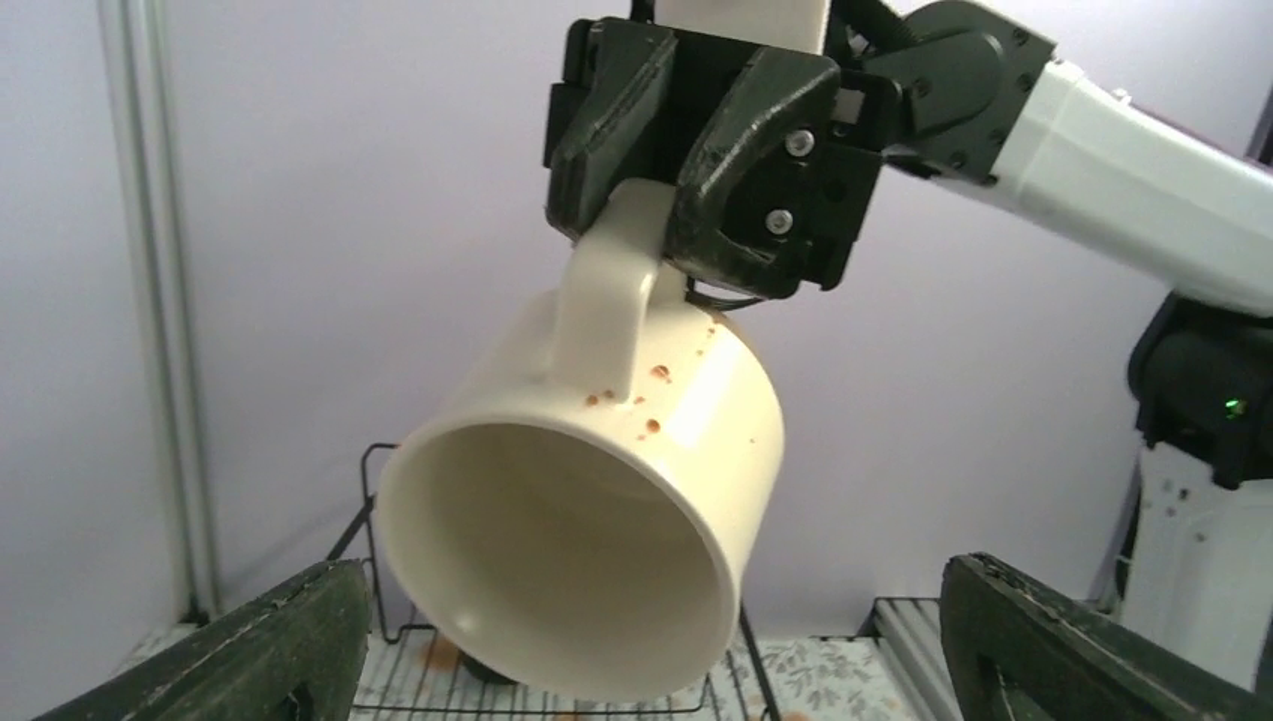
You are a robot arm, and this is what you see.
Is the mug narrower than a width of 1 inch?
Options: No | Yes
No
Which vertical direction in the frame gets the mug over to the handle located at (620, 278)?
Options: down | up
up
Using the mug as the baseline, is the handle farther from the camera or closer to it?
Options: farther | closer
closer
